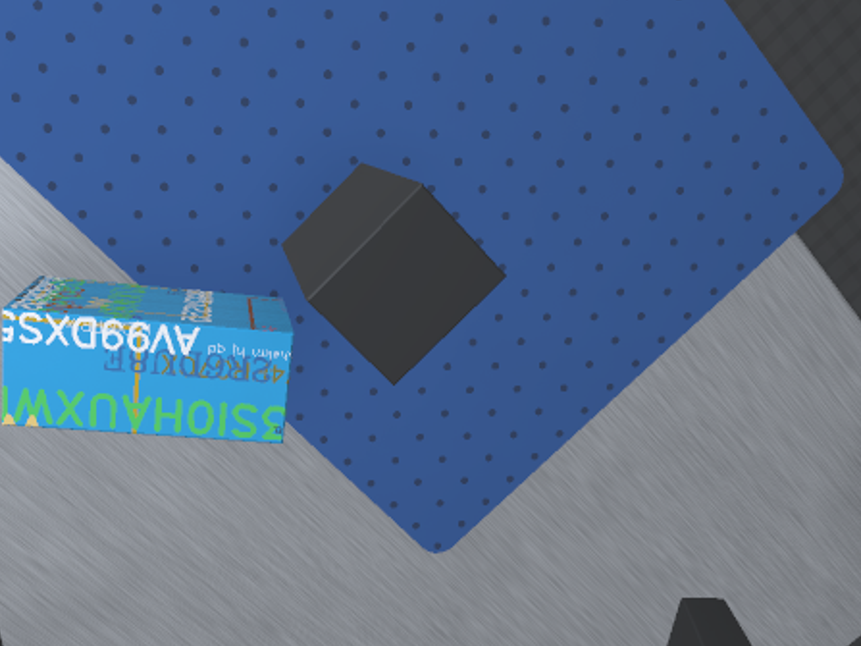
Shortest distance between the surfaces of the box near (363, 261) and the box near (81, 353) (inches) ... 0.7
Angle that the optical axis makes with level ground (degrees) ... 72
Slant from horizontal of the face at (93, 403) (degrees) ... 0
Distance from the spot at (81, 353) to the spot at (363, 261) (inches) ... 5.4
